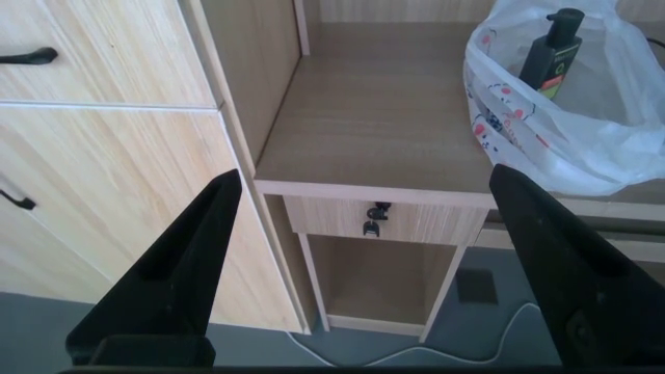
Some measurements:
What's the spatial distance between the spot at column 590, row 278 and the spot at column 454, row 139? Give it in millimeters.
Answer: 419 millimeters.
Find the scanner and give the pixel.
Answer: Not found.
